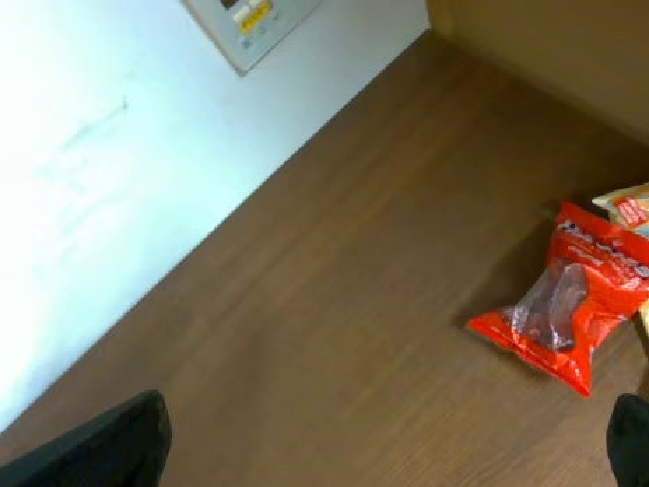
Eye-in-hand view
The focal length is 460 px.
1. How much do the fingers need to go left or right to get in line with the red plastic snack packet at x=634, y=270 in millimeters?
Right: 194 millimetres.
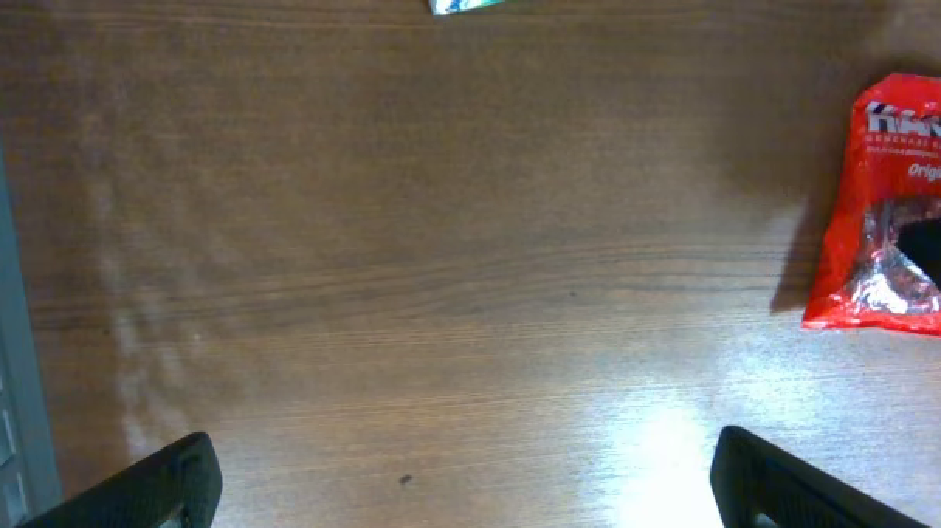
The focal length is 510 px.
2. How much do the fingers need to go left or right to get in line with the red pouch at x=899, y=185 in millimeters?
Right: 266 millimetres.
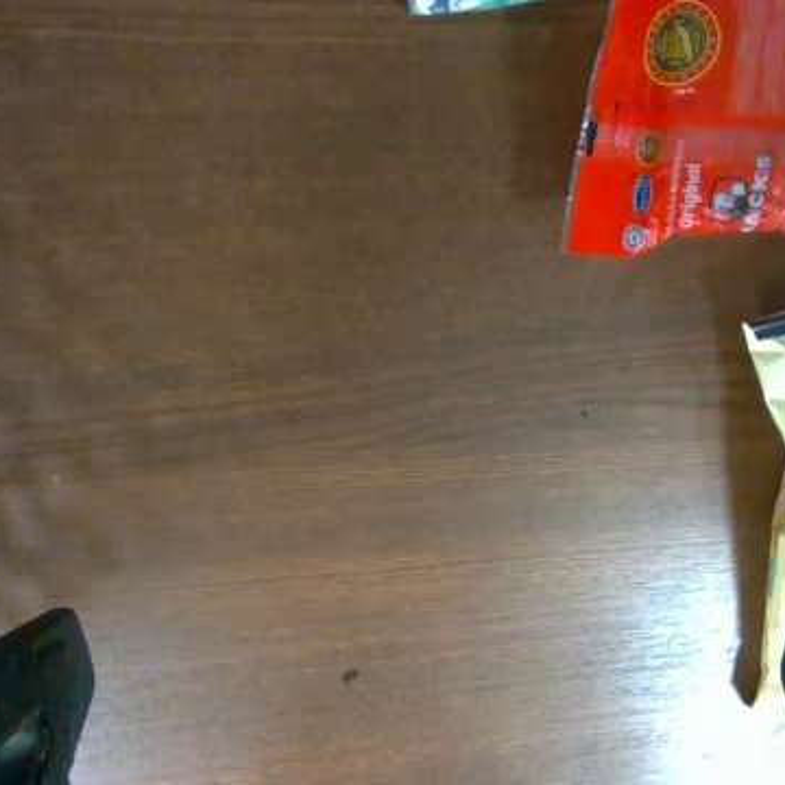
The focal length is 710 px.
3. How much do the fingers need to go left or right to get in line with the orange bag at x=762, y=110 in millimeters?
Right: 121 millimetres.
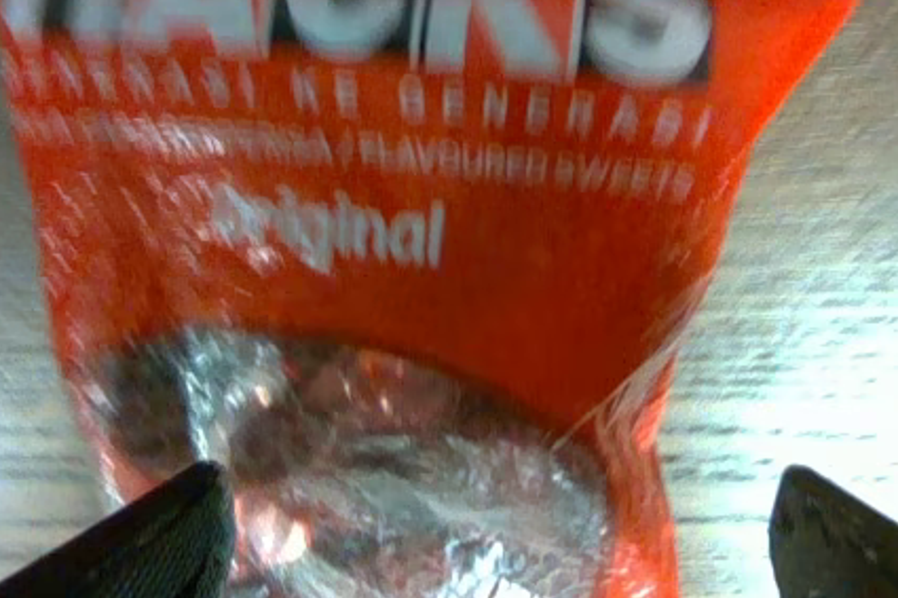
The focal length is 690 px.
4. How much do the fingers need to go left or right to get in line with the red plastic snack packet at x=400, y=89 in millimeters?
Left: 13 millimetres.
